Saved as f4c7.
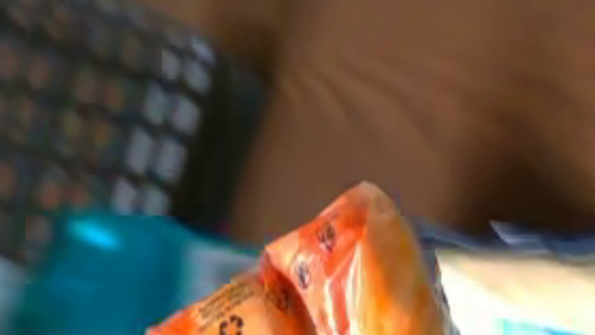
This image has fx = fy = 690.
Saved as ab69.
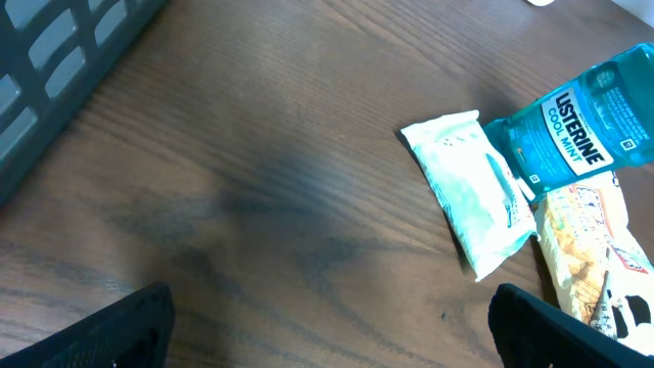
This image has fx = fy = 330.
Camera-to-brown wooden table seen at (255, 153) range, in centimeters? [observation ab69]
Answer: 21.5 cm.
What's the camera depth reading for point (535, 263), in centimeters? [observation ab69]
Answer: 27.9 cm.
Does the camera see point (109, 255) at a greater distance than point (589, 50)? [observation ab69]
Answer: Nope.
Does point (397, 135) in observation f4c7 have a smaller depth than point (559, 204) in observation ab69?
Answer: Nope.
